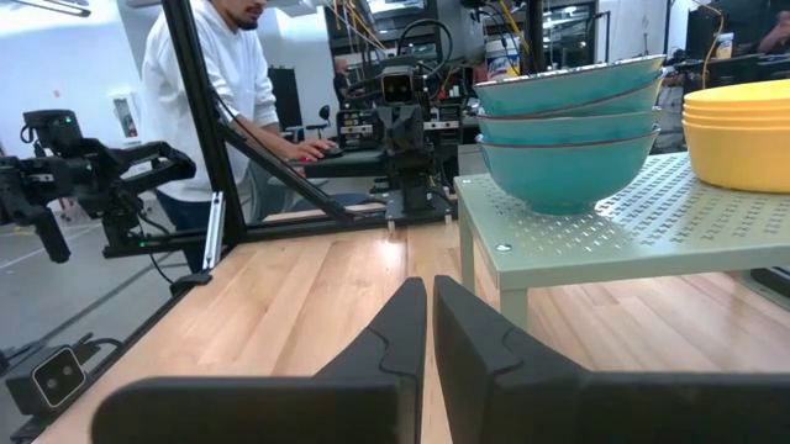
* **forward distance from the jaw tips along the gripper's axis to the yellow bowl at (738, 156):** 173 mm
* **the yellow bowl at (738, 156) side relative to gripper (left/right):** right
